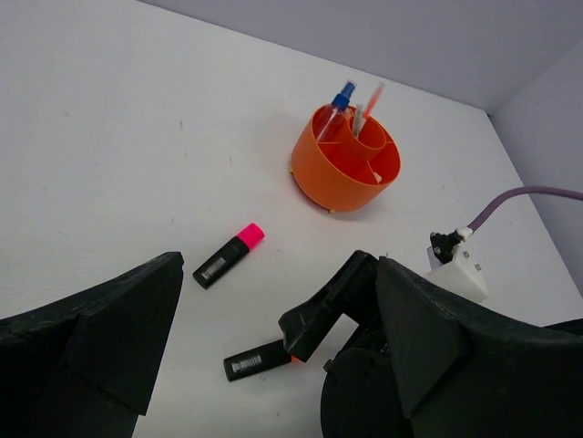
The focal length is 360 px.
What is the depth value of the spot at pixel (462, 198)? No need to be exact. Spell it out. Answer: Seventy-two centimetres.
I'd like the distance from the camera to the spot at pixel (565, 112). No need to be exact. Spell it out. Answer: Eighty-three centimetres.
distance from the spot at pixel (65, 150) to the spot at pixel (322, 14)? No need to be exact. Spell it out. Answer: Fifty-two centimetres.
Say which is nearer to the lens: the spot at pixel (446, 399) or the spot at pixel (545, 134). Answer: The spot at pixel (446, 399).
If you stretched a string from the spot at pixel (462, 198) straight to the spot at pixel (446, 399), how long would it be? No need to be exact. Spell it out. Answer: Seventy-one centimetres.
Between the spot at pixel (65, 150) and the spot at pixel (322, 14), which is at greater depth? Answer: The spot at pixel (322, 14).
How far does the camera sit from the spot at pixel (412, 205)? No need to be exact. Spell it out. Answer: Sixty-four centimetres.
